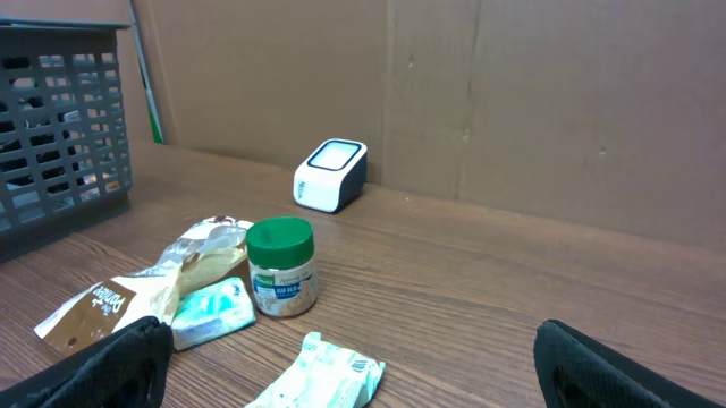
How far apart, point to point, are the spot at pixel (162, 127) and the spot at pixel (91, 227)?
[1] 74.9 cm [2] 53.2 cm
2
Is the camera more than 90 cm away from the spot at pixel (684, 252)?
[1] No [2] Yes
1
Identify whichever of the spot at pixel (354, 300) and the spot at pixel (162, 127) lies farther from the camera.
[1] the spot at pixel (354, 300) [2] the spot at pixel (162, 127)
2
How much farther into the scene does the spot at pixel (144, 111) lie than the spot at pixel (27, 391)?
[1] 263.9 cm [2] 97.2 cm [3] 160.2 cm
2
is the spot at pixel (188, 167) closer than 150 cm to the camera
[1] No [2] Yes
2
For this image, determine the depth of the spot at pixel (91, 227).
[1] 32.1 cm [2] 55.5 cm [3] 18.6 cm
2
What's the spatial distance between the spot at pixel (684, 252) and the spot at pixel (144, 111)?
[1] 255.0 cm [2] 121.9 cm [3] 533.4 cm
2
